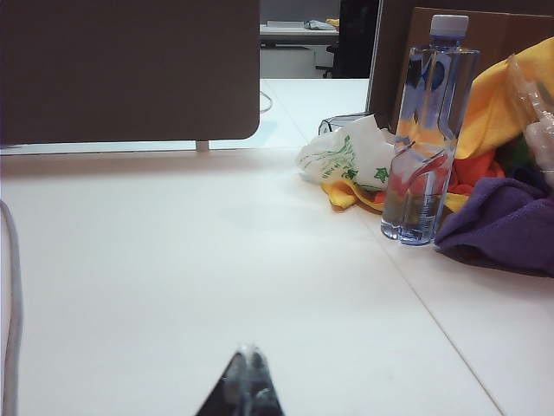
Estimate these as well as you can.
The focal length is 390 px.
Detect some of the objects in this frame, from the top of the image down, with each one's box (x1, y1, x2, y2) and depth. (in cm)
black office chair: [327, 0, 379, 78], 324.3 cm
black desk divider panel: [0, 0, 260, 146], 59.0 cm
brown cardboard box: [390, 7, 554, 132], 52.9 cm
clear plastic water bottle: [381, 15, 479, 245], 37.4 cm
yellow cloth: [455, 37, 554, 159], 47.8 cm
clear plastic wrapper: [507, 55, 554, 189], 42.7 cm
white plastic bag: [296, 115, 395, 191], 50.4 cm
orange cloth: [448, 150, 505, 196], 50.4 cm
purple cloth: [435, 178, 554, 276], 38.4 cm
yellow cloth: [321, 180, 468, 211], 54.5 cm

